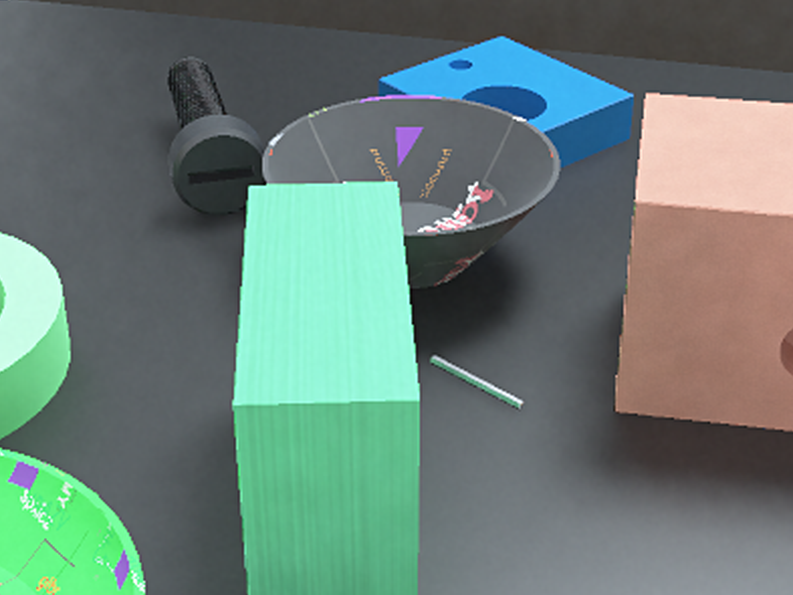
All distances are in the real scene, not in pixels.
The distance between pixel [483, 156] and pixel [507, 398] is 124 mm.
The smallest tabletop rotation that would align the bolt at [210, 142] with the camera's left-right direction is 76 deg.
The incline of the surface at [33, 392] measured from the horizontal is 90 deg.
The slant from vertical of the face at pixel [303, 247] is 90 deg.
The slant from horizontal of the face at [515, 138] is 55 deg.
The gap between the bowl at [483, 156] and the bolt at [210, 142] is 18 mm.
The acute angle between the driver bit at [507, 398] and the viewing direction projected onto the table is 47 deg.
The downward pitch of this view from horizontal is 33 deg.
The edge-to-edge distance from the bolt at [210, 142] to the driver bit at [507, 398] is 121 mm.
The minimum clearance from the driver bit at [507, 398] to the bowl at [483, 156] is 35 mm.
